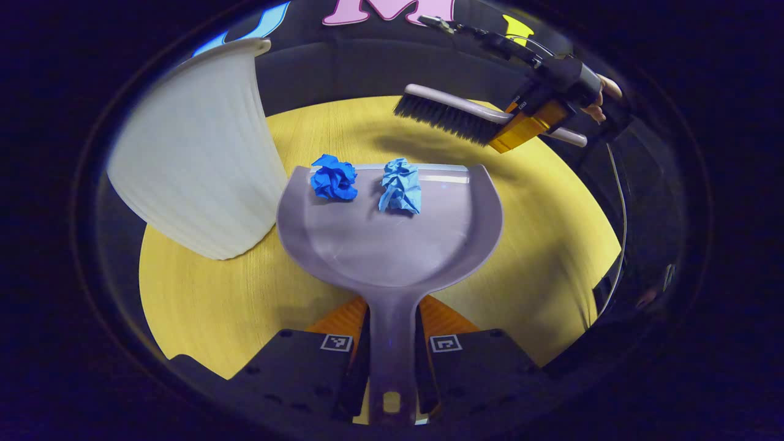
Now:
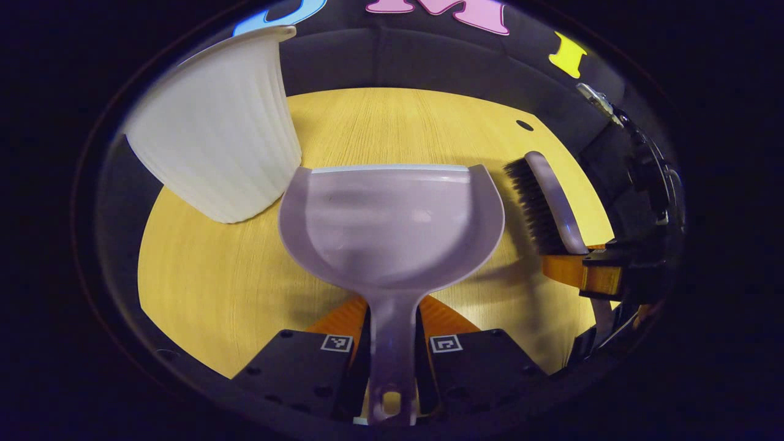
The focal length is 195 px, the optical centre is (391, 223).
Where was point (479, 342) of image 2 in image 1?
on the gripper
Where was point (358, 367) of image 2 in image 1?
on the gripper
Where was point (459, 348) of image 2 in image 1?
on the gripper
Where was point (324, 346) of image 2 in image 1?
on the gripper
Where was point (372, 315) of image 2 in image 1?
on the gripper
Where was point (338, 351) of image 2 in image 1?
on the gripper
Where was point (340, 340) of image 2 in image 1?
on the gripper
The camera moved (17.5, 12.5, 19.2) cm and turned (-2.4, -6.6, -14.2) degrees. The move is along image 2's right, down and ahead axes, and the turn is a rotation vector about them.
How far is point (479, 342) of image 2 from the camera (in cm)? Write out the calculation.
In image 1: it moves with the camera, so can't triangulate
Depth ≈ 6.5 cm
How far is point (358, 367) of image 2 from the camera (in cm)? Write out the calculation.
In image 1: it moves with the camera, so can't triangulate
Depth ≈ 6.1 cm
